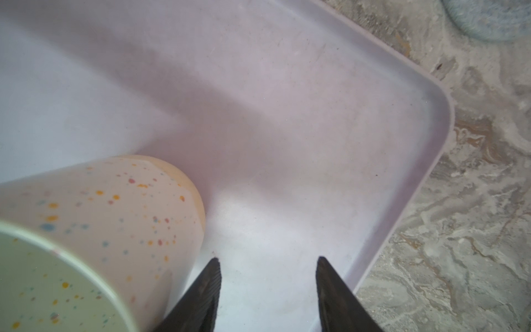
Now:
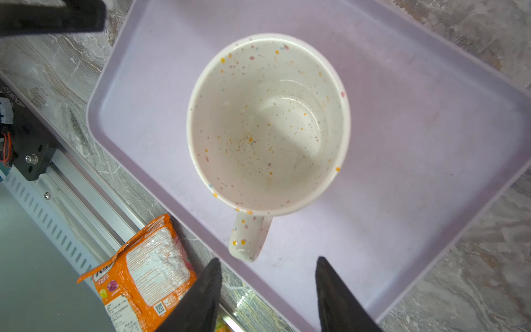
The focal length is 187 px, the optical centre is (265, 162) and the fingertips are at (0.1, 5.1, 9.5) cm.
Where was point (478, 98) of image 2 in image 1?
[392, 89]
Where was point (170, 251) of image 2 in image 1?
out of view
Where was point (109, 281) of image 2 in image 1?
out of view
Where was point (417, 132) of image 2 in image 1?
[339, 137]
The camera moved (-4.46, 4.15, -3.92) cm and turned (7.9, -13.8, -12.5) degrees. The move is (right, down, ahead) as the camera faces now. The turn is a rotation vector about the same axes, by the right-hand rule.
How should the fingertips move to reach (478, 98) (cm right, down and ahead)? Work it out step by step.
In image 1: (392, 89)
Lens distortion: small
Without the rotation = (392, 89) rotated by (-7.9, 13.8, 12.5) degrees = (479, 143)
Shift in y = 143 - 98 = 45 px
Pixels from centre = 143 - 162 = -19 px
Depth = (focal length * move down - pixels from centre * move ahead) / shift = (187 * 4.15 - (-19) * (-3.92)) / 45 = (776.05 - 74.48) / 45 = 701.57 / 45 = 15.6 cm
Right of the camera ~ 17.9 cm
Down from the camera ~ -5.0 cm
From the fingertips = (right, down, depth) - fingertips = (17.9, -5.0, 15.6) - (0.1, 5.1, 9.5) = (17.8, -10.1, 6.1) cm
Would the fingertips close on that exact spot? no
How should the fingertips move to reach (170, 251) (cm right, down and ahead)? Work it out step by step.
In image 1: out of view, so can't triangulate
Depth ~ 20.9 cm
Right of the camera ~ -10.6 cm
Down from the camera ~ 9.3 cm
From the fingertips = (right, down, depth) - fingertips = (-10.6, 9.3, 20.9) - (0.1, 5.1, 9.5) = (-10.7, 4.2, 11.4) cm
Would the fingertips close on that exact spot? no
